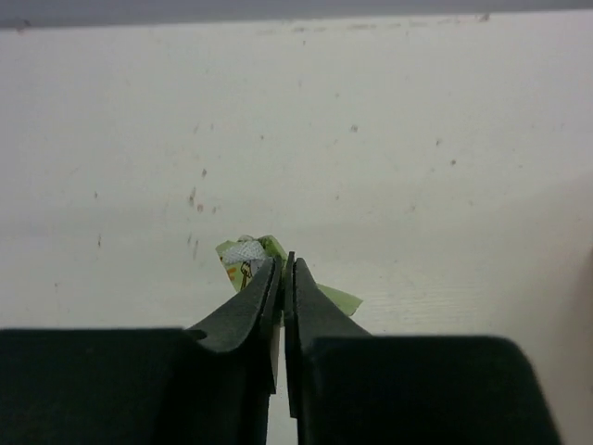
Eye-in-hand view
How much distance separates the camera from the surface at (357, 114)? Measured from the camera, the surface at (357, 114) is 392 millimeters away.
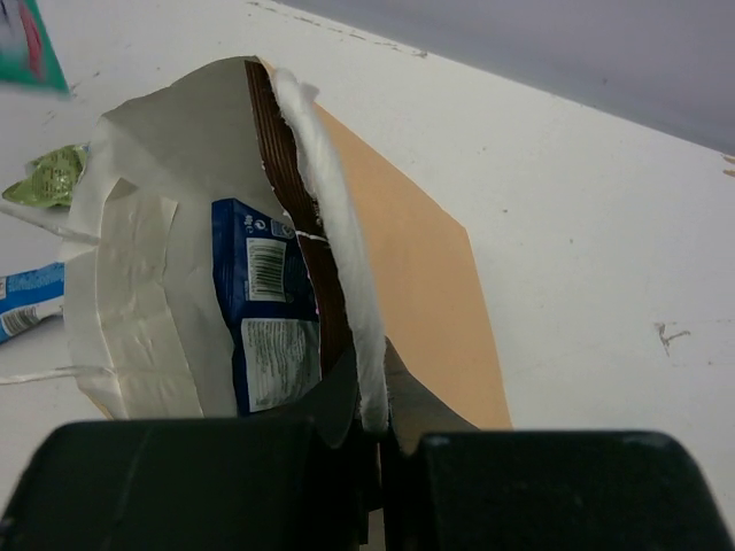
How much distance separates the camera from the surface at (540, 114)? Measured from the camera, the surface at (540, 114) is 539 millimeters away.
